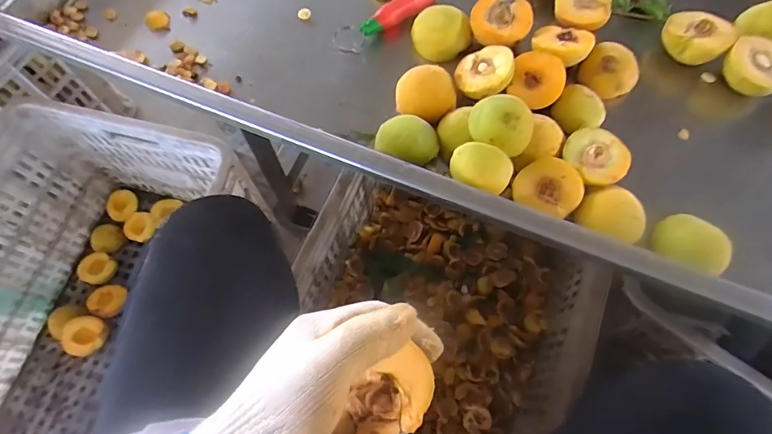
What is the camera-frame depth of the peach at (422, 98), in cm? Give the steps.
Edges: (394, 94), (456, 94)
True size across the view: about 6.5 cm
Size in pixels = 456 - 394 = 62 px
Focal length: about 460 px
Depth = focal length * true size / size in pixels = 460 * 6.5 / 62 = 48.2 cm
